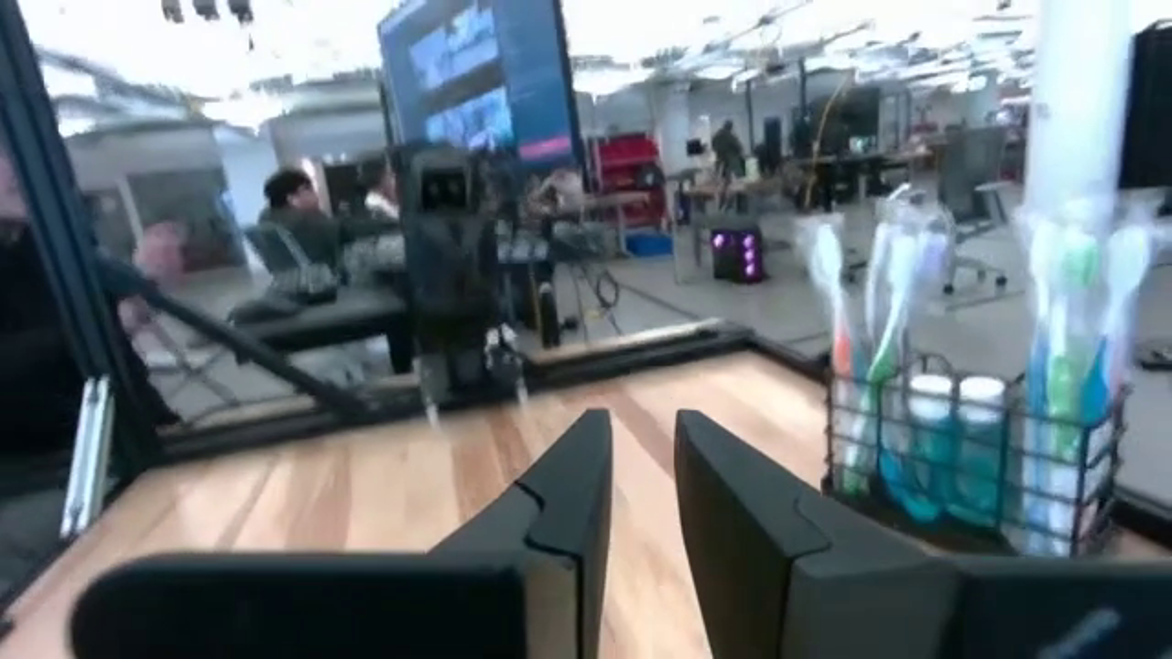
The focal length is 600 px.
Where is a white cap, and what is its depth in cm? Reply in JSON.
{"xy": [929, 401], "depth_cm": 36.2}
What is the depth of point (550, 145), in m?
1.052
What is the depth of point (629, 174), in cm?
558.4
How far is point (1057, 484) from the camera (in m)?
0.317
